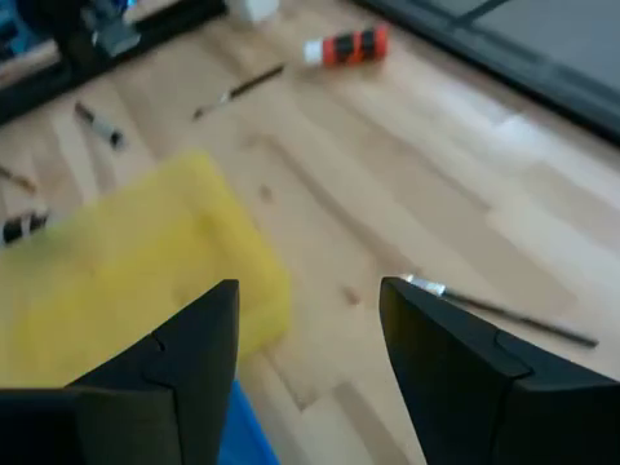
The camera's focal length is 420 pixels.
Operator: Okay, pixel (398, 398) versus pixel (300, 65): which one's closer to the camera?
Robot: pixel (398, 398)
Operator: Looking at this photo, what's the depth of pixel (370, 313)? No need to be exact.
Robot: 34 centimetres
Operator: How far is pixel (403, 439) from pixel (398, 398)? No need to be exact.
Robot: 3 centimetres
Operator: Work out which of pixel (607, 96) and pixel (403, 439) is closer to the camera.
Robot: pixel (403, 439)
Operator: hey which is further back, pixel (252, 216) or pixel (382, 87)
Robot: pixel (382, 87)
Operator: Judging from the image, how far is pixel (607, 96) from pixel (252, 216)? No need to be exact.
Robot: 37 centimetres
